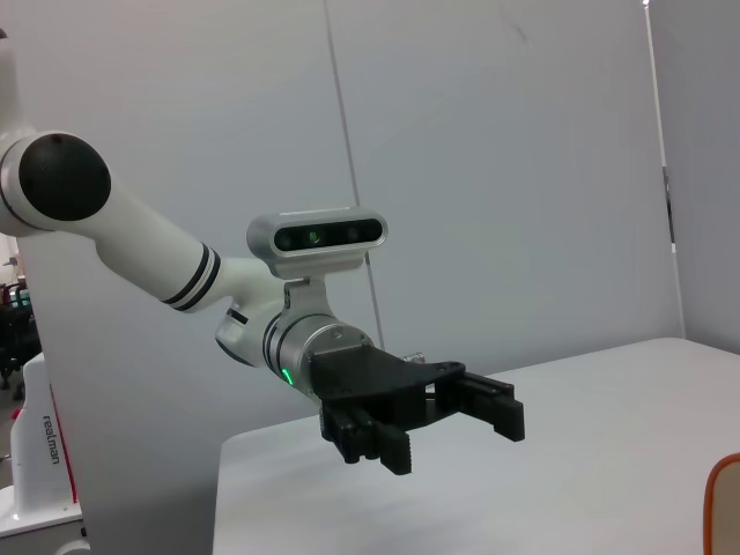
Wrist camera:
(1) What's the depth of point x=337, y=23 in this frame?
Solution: Roughly 82 centimeters from the viewpoint.
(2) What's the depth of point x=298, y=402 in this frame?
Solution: Roughly 86 centimeters from the viewpoint.
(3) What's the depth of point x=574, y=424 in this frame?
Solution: Roughly 70 centimeters from the viewpoint.
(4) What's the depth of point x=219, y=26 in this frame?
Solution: Roughly 80 centimeters from the viewpoint.
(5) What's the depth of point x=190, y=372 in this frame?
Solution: Roughly 83 centimeters from the viewpoint.
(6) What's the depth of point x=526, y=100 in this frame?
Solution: Roughly 88 centimeters from the viewpoint.
